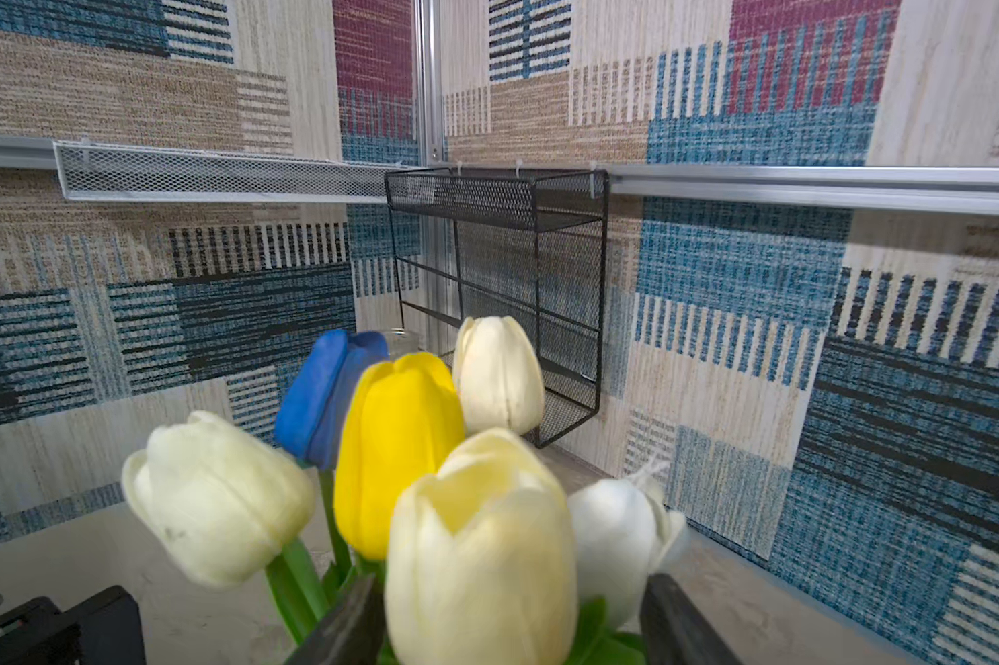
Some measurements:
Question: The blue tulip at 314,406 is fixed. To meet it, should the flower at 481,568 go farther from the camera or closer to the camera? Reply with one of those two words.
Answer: farther

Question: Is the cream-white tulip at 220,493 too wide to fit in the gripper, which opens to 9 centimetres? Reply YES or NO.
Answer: NO

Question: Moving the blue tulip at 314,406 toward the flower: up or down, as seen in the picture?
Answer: down

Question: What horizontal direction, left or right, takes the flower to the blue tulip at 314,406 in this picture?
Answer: left

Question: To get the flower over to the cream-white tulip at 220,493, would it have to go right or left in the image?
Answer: left

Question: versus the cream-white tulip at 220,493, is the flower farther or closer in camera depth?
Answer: closer

